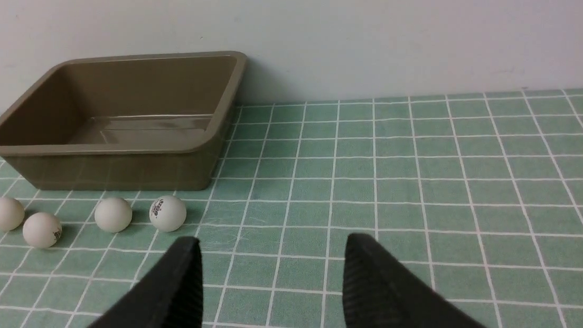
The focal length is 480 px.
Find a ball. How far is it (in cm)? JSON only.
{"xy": [168, 208], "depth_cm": 52.4}
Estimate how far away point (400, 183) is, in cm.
54.7
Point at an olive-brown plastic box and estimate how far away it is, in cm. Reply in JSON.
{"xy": [116, 123], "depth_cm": 75.1}
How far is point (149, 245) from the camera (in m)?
0.532
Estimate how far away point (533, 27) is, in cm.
59.8
